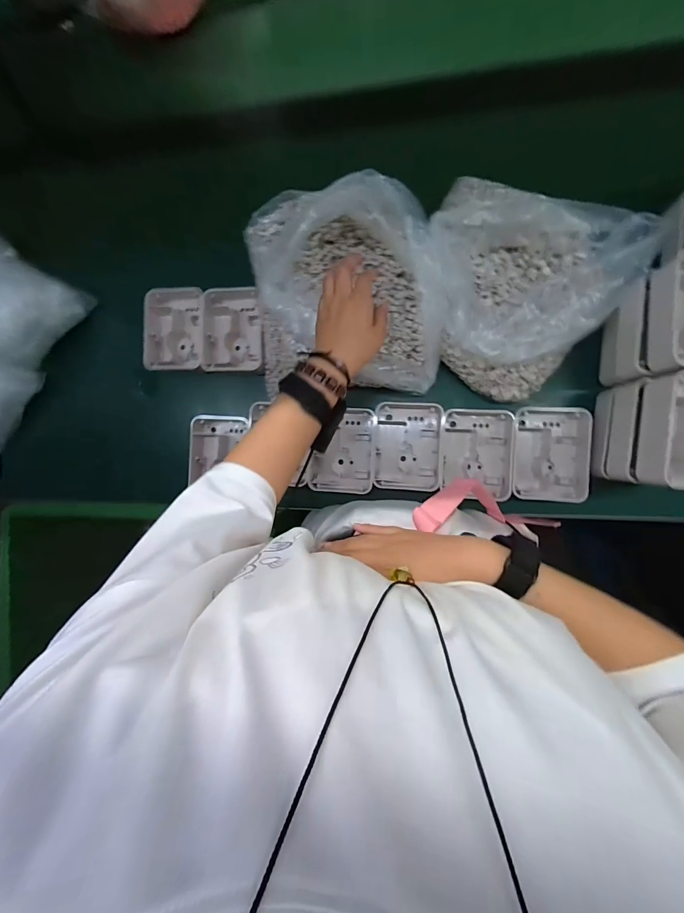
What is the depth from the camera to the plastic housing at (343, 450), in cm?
57.0
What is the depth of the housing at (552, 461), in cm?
52.6
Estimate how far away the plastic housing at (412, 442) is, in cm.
55.7
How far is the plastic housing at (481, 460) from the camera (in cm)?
54.0
